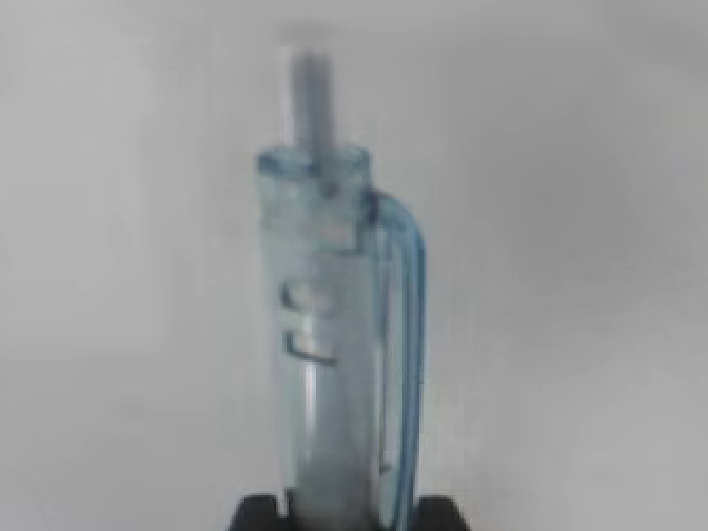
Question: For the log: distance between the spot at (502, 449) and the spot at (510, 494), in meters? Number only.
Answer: 0.007

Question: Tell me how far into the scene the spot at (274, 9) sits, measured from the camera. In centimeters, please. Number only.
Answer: 12.2

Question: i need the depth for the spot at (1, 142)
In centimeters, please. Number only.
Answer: 12.6

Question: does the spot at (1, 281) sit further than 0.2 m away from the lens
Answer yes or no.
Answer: no

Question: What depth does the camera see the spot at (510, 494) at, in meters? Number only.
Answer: 0.147

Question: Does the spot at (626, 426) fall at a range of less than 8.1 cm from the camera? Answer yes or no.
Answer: no

